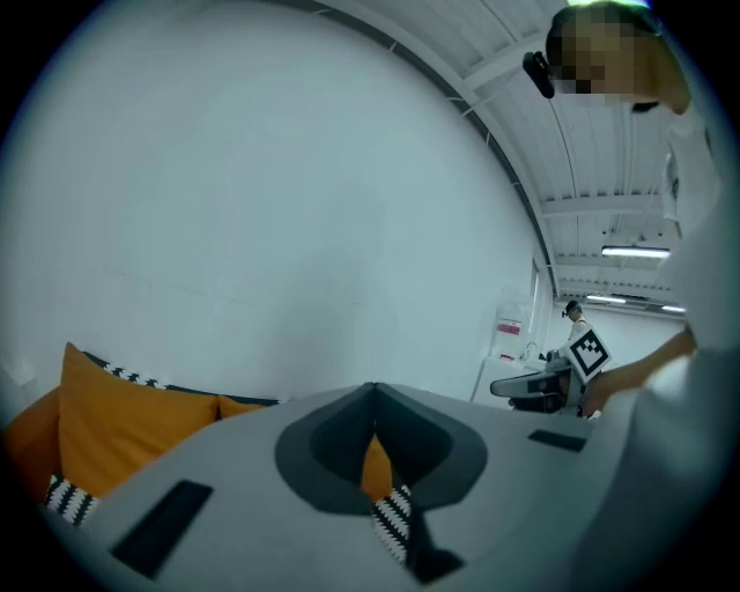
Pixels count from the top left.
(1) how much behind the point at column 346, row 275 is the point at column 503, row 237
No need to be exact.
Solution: 61 centimeters
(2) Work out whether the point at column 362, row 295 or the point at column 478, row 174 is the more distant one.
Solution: the point at column 478, row 174
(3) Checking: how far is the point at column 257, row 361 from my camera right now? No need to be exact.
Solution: 45 centimeters
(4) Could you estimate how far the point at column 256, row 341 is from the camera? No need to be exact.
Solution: 44 centimeters
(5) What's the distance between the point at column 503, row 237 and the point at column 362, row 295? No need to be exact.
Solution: 134 centimeters
